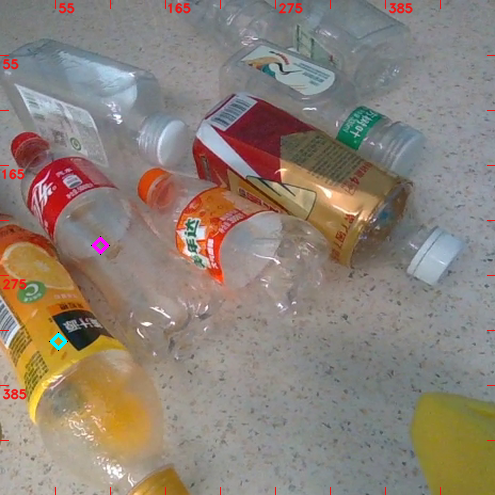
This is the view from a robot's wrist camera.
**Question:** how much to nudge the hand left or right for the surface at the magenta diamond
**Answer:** Left by 6.4 centimeters

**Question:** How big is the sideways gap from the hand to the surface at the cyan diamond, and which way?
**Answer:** Left by 7.6 centimeters

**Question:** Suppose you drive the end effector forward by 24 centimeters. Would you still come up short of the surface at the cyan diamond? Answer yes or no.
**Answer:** No

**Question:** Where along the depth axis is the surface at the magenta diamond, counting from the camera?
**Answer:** Approximately 26.7 centimeters

